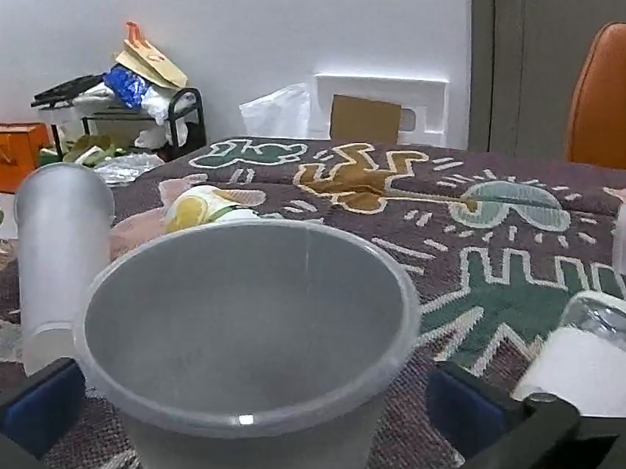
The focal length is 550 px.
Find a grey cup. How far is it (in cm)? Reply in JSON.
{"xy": [247, 329], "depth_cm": 16.9}
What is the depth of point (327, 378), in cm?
16.1
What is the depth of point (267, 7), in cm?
175.2
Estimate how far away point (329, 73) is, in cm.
176.9
